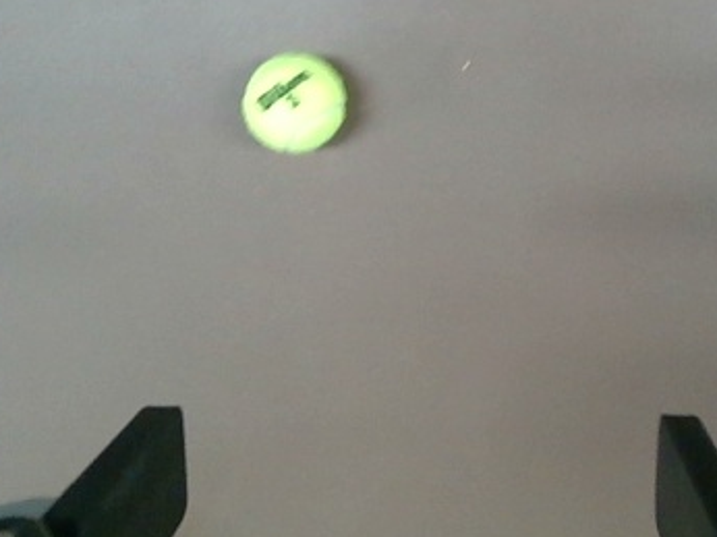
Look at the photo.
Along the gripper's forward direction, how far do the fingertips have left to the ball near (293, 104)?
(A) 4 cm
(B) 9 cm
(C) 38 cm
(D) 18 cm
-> (C)
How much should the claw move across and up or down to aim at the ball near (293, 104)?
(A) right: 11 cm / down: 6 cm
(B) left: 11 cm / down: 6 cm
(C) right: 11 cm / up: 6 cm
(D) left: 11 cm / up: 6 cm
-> (D)
